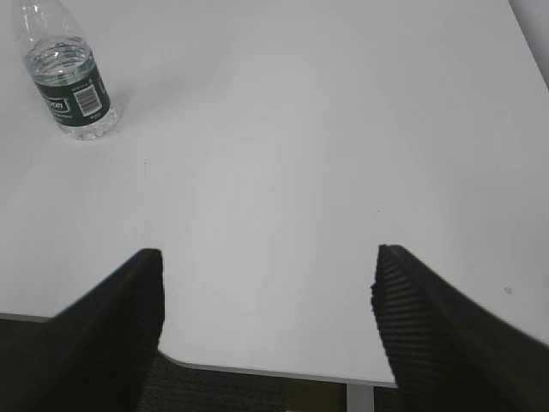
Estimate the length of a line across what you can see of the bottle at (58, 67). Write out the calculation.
Actual size: about 5.6 cm
Endpoints: (31, 78), (92, 54)
Size in the image = sqrt((92 - 31)^2 + (78 - 54)^2) = 66 px
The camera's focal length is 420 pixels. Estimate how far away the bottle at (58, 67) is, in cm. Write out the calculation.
Depth = focal length * actual size / size in the image = 420 * 5.6 / 66 = 35.6 cm
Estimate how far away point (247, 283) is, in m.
0.360
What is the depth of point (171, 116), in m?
0.464
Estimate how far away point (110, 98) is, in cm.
47.4
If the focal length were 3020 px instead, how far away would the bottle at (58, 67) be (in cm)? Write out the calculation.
Depth = focal length * actual size / size in the image = 3020 * 5.6 / 66 = 256.2 cm
